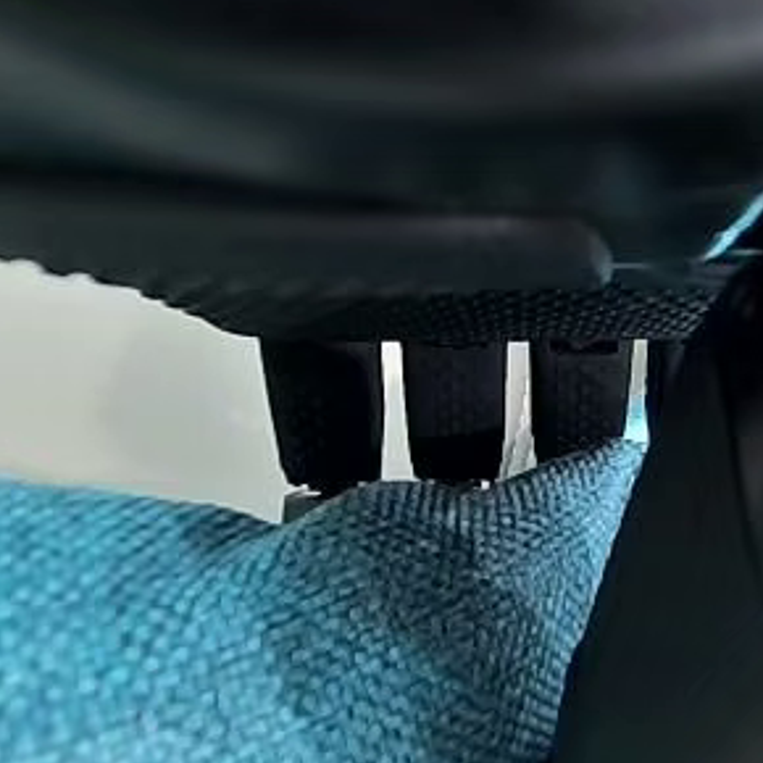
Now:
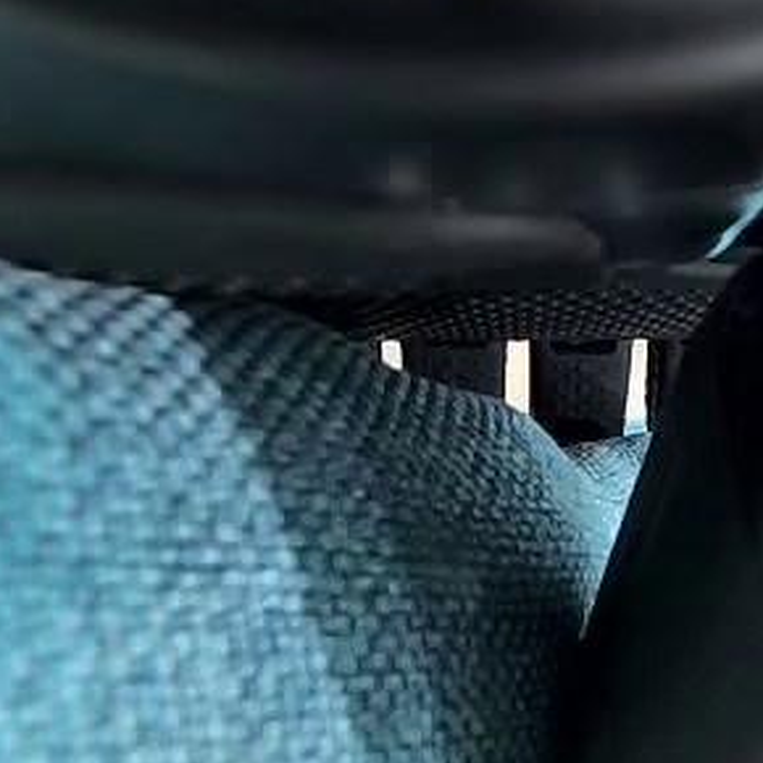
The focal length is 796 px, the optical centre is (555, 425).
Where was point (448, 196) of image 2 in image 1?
on the gripper
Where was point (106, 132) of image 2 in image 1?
on the gripper
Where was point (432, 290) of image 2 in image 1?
on the gripper
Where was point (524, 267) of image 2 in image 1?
on the gripper
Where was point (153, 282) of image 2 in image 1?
on the gripper
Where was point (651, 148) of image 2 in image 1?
on the gripper
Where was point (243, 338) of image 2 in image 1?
moved
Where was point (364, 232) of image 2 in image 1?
on the gripper
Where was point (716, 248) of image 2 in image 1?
on the gripper
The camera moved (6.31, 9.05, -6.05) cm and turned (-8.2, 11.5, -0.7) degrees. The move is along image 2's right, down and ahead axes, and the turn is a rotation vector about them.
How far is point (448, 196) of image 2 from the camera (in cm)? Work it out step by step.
Same point in image 1: it moves with the camera, so can't triangulate
Estimated depth ~ 5.9 cm
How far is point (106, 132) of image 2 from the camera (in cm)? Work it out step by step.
Same point in image 1: it moves with the camera, so can't triangulate
Estimated depth ~ 5.3 cm
